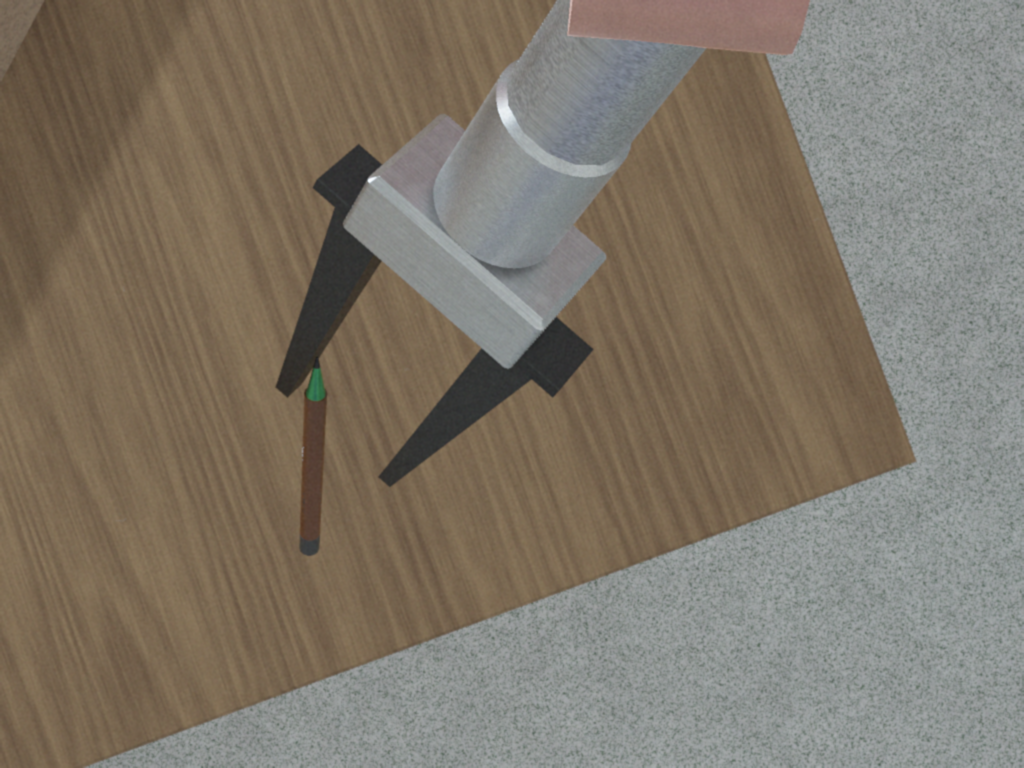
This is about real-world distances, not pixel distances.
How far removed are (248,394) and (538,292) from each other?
0.310 meters

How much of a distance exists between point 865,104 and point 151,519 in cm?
107.7

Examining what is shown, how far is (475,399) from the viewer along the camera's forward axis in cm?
52.4

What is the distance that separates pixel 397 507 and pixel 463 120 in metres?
0.197

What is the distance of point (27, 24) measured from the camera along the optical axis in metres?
0.738

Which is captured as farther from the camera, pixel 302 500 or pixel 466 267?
pixel 302 500

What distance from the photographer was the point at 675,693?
1571 millimetres

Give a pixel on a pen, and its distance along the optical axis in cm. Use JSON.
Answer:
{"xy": [312, 462], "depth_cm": 61.9}

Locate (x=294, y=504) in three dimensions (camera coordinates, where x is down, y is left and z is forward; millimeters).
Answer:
(60, 109, 739)

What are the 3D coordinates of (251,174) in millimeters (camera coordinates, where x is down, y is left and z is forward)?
(-105, 131, 742)

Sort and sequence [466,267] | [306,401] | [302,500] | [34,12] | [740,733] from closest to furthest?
[466,267] < [306,401] < [302,500] < [34,12] < [740,733]

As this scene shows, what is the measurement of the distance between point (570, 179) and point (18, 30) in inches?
16.61

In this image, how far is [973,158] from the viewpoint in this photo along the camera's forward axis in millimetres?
1581

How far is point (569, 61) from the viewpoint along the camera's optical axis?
39.2 centimetres

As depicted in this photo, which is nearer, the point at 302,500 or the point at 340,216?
the point at 340,216

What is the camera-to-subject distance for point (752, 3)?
1.167ft

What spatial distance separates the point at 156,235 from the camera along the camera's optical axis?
74.1 cm

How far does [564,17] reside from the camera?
39.0cm
